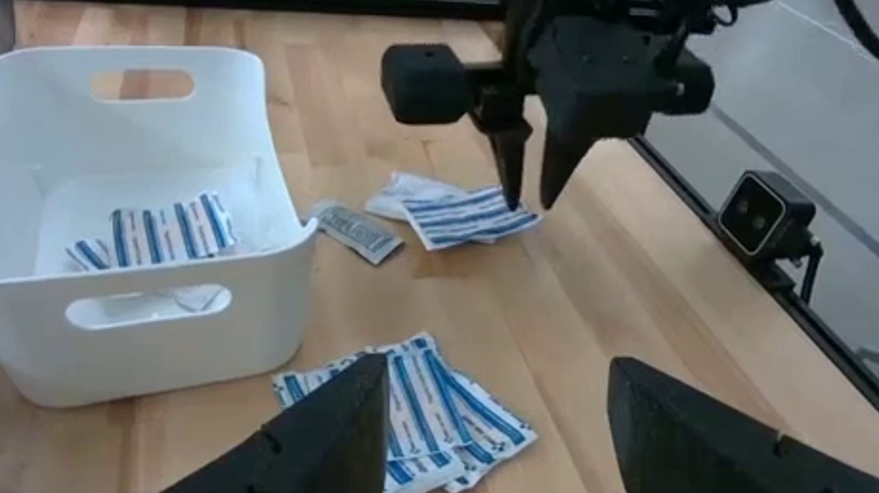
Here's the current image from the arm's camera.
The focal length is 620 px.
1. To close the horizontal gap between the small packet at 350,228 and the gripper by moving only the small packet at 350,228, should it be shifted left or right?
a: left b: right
b
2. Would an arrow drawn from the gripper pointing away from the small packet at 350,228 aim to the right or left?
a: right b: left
a
